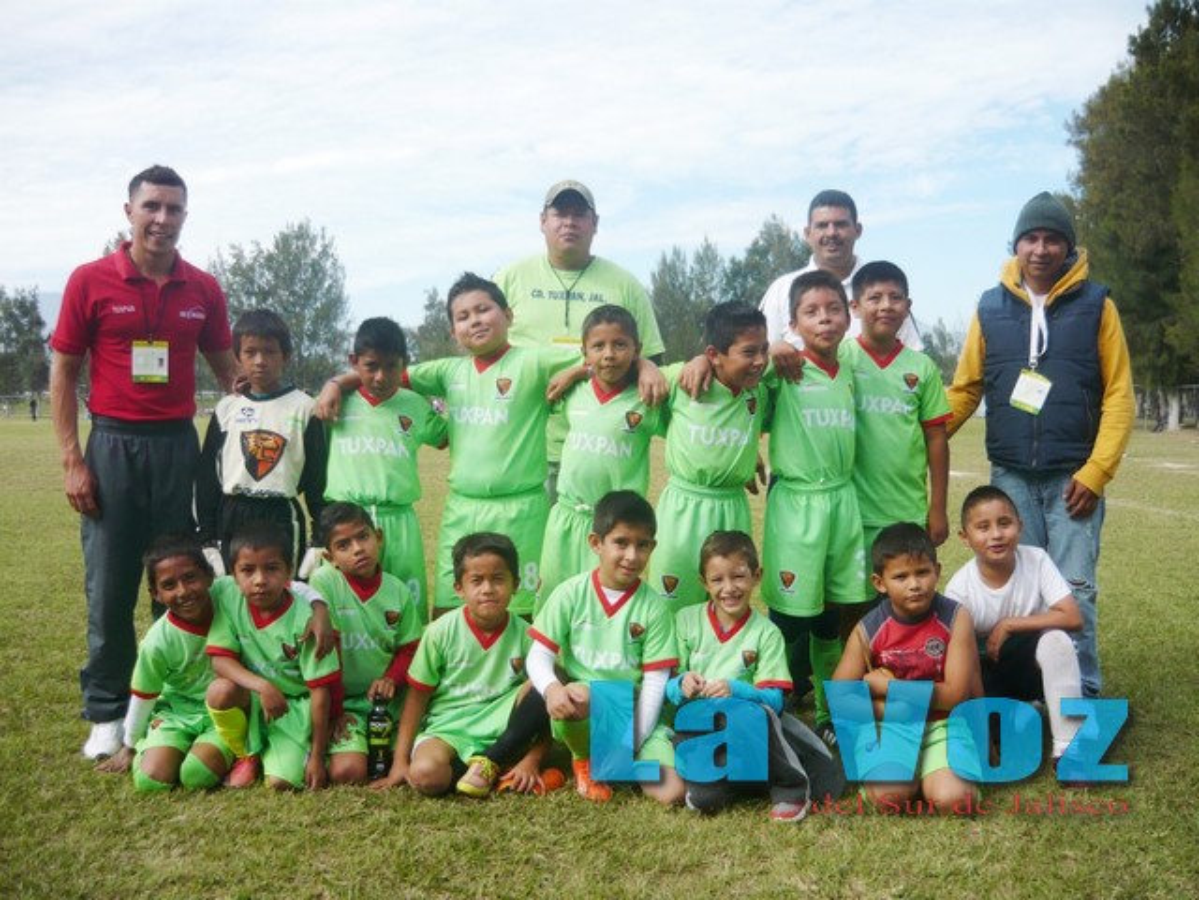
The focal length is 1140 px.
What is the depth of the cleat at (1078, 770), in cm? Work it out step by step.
Edge pixels: (1054, 768), (1103, 768)
Physical size ~ 12.9 cm
Size in the image = 1103 - 1054 = 49 px
Depth = focal length * physical size / size in the image = 1140 * 12.9 / 49 = 300.1 cm
